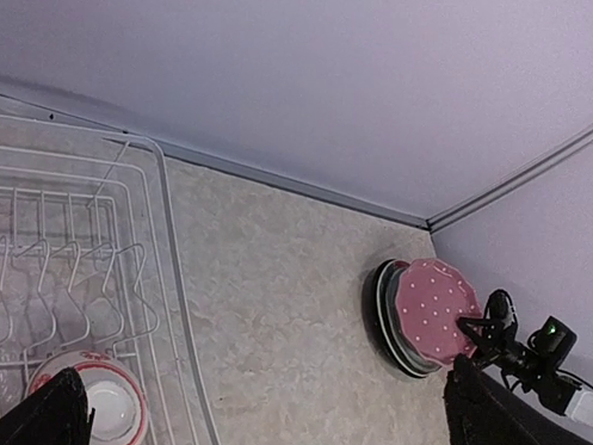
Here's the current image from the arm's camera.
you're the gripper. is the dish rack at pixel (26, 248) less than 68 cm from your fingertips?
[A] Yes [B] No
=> [A]
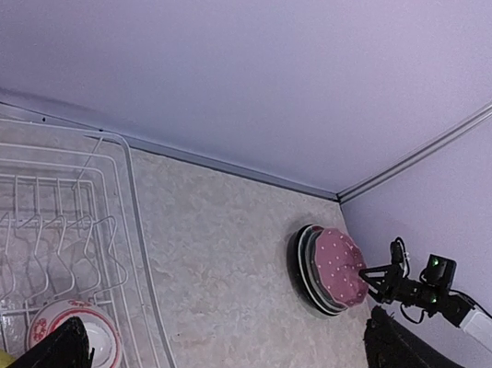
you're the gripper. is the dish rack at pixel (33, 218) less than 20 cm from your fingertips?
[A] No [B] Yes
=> [A]
